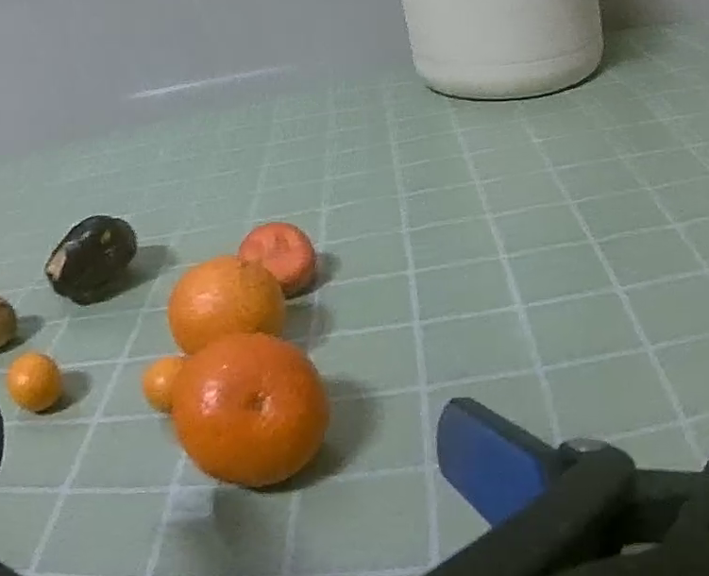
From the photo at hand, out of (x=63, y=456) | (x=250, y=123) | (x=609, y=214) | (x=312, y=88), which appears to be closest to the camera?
(x=63, y=456)

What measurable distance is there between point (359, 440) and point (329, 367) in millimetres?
38

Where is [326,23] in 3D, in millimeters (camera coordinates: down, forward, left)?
(-201, 512, 17)

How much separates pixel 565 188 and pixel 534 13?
13.0 centimetres

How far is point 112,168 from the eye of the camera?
444mm

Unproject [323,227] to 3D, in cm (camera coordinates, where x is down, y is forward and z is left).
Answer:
(-2.8, 32.2, 1.4)

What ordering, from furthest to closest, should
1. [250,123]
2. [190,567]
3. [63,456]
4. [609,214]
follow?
1. [250,123]
2. [609,214]
3. [63,456]
4. [190,567]

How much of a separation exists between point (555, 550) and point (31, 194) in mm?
446

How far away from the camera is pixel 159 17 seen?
1.678ft

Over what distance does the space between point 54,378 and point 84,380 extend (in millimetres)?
18

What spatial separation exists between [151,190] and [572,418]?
0.29 meters

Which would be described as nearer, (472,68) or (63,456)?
(63,456)

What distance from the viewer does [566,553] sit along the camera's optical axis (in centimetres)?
7.4

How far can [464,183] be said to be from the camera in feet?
1.09

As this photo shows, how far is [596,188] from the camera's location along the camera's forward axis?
0.30 metres

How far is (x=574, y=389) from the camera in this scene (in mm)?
205

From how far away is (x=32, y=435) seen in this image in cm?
22.6

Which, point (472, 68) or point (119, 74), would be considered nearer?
point (472, 68)

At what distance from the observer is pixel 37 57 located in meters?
0.53

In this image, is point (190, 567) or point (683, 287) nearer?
point (190, 567)

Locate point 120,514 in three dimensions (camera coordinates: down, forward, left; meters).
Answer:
(0.067, 0.191, 0.066)

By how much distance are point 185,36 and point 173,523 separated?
43.3 centimetres

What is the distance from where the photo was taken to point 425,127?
0.40 m
